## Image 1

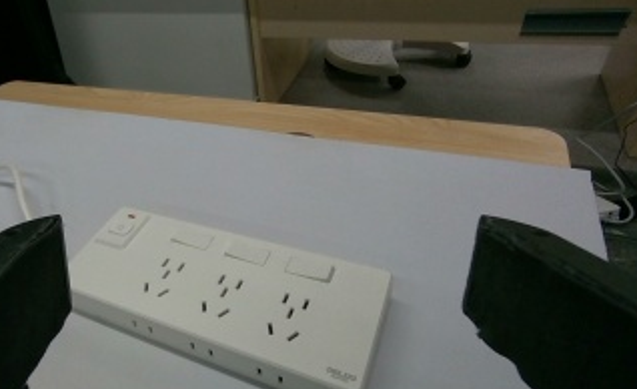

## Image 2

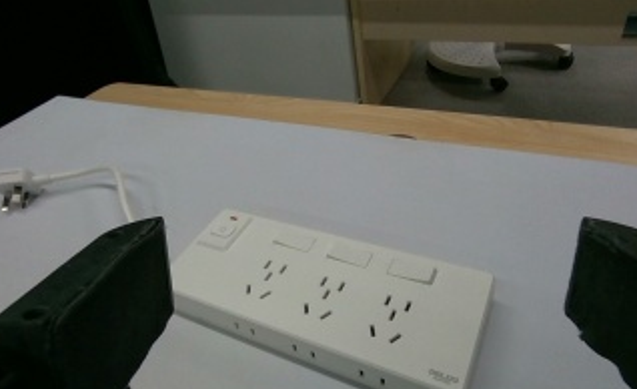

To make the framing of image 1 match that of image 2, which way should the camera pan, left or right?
Left.

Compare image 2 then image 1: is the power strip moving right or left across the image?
Left.

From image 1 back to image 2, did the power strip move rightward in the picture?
Yes.

